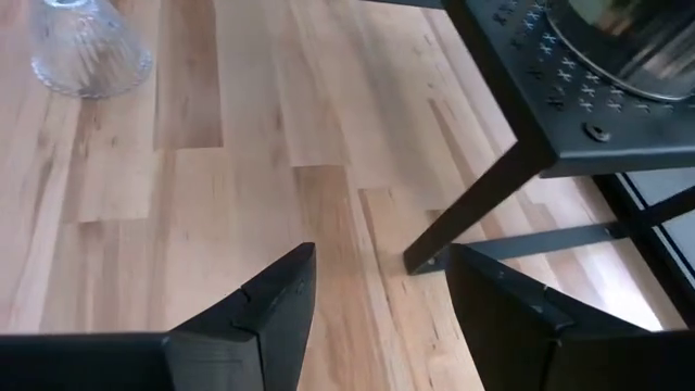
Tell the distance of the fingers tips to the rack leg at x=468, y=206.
~6.9 centimeters
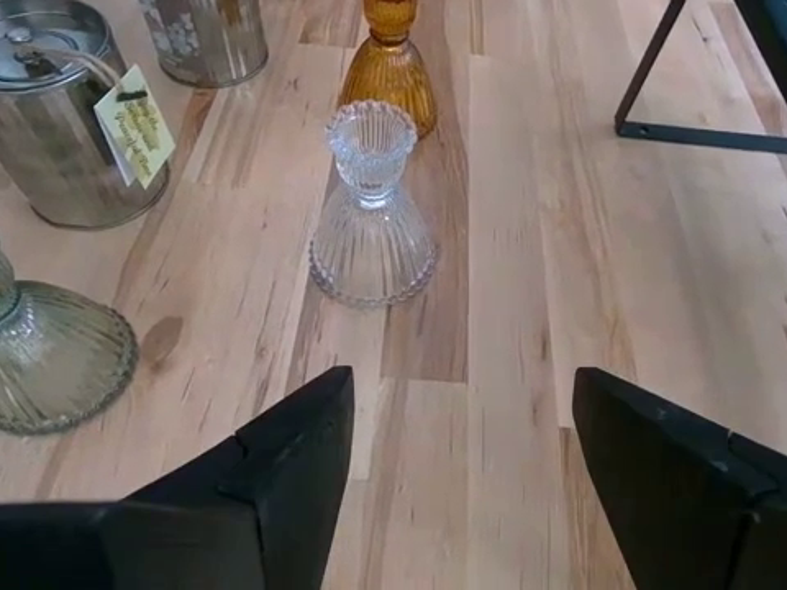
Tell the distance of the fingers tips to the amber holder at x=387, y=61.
~28.0 centimeters
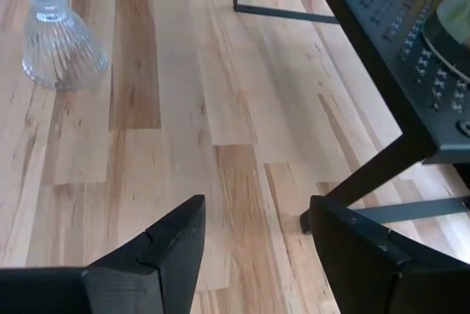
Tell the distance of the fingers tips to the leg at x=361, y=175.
~8.2 centimeters
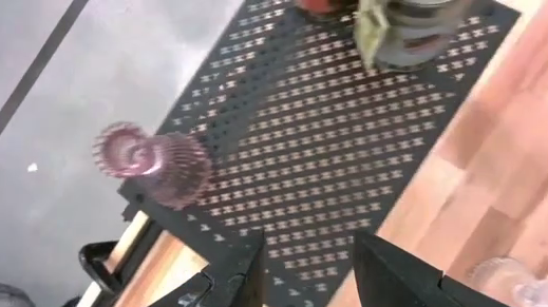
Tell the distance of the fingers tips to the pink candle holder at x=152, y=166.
~17.3 centimeters
